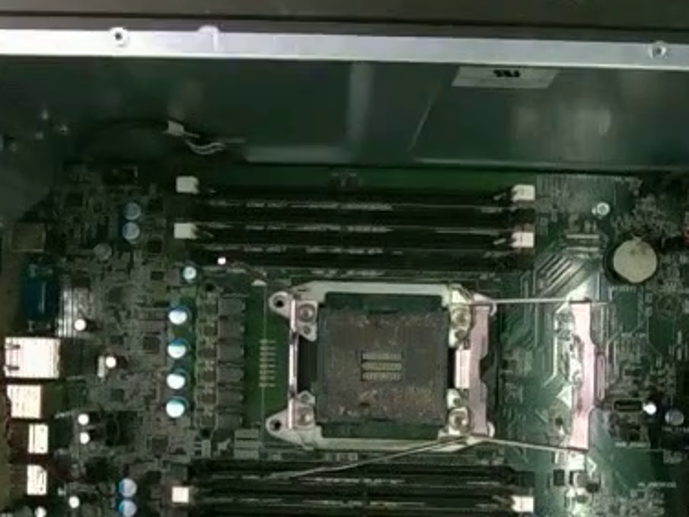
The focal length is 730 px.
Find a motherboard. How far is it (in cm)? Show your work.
Position in the image: (420, 343)
Edges: (47, 420), (688, 425)
Size in the image = sqrt((688 - 47)**2 + (425 - 420)**2) = 641 px
True size ~ 29.2 cm
Depth = focal length * true size / size in the image = 730 * 29.2 / 641 = 33.3 cm
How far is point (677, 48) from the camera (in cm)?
18.4
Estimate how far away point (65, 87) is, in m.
0.238
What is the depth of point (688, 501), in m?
0.320
